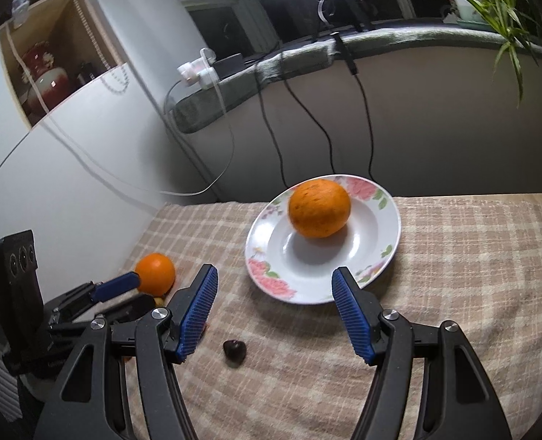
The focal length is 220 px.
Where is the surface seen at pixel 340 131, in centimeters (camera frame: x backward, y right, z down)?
(-35.8, 12.2, -15.4)

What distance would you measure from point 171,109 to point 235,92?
245 mm

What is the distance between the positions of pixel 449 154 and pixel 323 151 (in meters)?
0.242

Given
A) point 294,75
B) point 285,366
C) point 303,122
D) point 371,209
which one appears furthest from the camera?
point 303,122

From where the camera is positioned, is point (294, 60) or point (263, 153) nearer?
point (294, 60)

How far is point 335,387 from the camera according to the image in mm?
147

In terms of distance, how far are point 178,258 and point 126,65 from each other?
1.686 feet

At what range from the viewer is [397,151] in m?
0.334

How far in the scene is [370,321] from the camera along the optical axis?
0.072 metres

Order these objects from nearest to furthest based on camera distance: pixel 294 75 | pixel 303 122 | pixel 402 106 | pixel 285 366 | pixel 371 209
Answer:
pixel 285 366
pixel 371 209
pixel 402 106
pixel 294 75
pixel 303 122

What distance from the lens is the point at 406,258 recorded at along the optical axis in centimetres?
20.0

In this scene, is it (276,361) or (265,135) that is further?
(265,135)

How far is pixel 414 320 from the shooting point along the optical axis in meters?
0.156

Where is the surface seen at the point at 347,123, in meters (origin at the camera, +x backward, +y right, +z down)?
(-0.339, 0.129, -0.163)

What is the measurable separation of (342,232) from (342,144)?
20.0 centimetres

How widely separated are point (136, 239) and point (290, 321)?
17.50 inches

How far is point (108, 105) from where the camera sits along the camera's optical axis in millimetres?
378

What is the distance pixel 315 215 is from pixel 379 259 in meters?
0.077

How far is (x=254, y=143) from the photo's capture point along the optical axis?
0.463 m

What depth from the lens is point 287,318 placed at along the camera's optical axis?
21.7cm

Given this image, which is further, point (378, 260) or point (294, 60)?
point (294, 60)

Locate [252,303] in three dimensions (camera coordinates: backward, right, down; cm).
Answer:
(-24.7, -2.2, 9.7)

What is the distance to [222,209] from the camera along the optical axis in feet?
1.311
